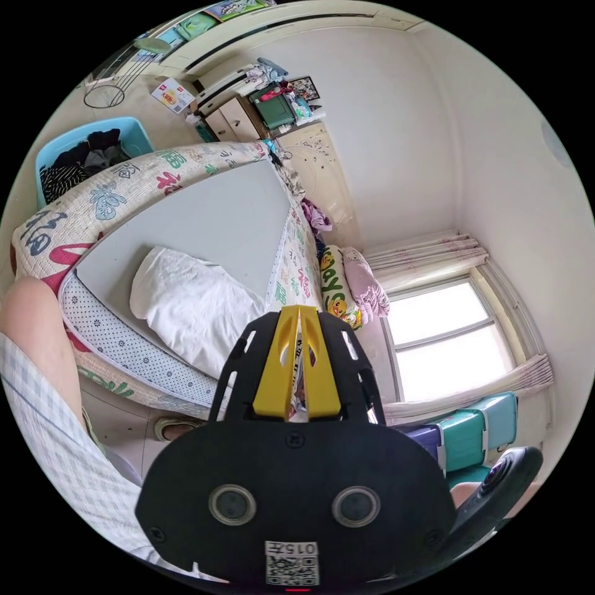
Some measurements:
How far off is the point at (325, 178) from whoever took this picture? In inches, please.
about 77.8 inches

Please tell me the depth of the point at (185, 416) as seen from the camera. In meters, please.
about 0.599 meters

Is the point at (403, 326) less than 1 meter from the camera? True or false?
false

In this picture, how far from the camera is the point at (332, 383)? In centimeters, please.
about 7.1 centimeters

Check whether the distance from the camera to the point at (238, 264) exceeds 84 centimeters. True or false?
false

